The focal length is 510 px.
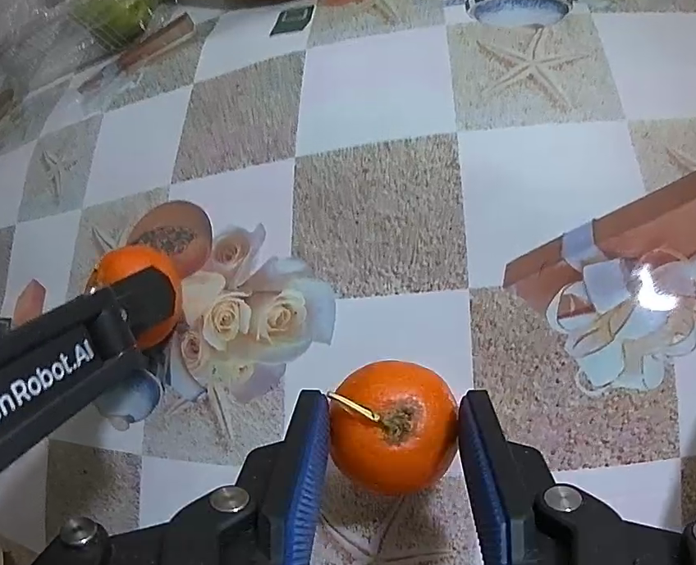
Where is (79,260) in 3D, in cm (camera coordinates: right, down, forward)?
(-14.1, -1.1, 23.6)

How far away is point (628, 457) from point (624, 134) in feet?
0.376

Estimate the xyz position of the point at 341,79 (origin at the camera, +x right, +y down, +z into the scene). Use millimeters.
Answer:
(-4, -90, 209)

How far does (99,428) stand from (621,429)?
208mm

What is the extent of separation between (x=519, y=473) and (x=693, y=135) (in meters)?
0.150

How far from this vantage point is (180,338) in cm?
19.8

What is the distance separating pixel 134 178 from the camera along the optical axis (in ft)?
0.778

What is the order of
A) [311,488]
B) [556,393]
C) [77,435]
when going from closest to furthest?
[311,488] → [556,393] → [77,435]

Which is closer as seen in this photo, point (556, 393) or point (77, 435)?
point (556, 393)

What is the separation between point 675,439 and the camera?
0.415 ft

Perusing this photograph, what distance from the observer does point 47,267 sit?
24.5cm

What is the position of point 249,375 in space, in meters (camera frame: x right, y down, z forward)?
(-0.037, 0.035, 0.183)

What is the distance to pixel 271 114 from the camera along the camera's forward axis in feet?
0.710

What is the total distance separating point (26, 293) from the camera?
24.6cm

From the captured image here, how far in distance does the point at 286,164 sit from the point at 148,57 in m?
0.150

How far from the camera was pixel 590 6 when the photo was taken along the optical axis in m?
0.182

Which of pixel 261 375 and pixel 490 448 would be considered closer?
pixel 490 448

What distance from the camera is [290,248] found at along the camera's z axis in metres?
0.193

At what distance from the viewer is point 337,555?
15.1cm

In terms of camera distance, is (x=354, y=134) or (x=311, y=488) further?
(x=354, y=134)

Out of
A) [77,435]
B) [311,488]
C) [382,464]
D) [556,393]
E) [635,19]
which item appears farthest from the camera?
[77,435]

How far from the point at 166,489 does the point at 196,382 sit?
4.6 cm

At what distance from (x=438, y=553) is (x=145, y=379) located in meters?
0.136
